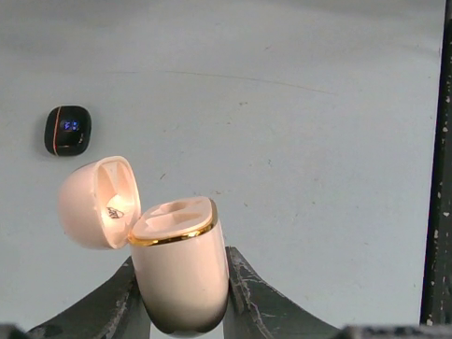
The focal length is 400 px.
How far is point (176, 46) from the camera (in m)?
0.438
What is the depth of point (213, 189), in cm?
38.0
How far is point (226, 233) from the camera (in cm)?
36.5
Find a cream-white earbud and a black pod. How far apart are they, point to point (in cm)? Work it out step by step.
Cream-white earbud: at (173, 236), depth ≈ 9.0 cm
Black pod: at (68, 122), depth ≈ 39.5 cm
Offset across the image ≈ 14.8 cm
Depth offset = 39.5 - 9.0 = 30.5 cm
Straight-line distance = √(offset across the image² + depth offset²) = √(14.8² + 30.5²) = 33.9 cm
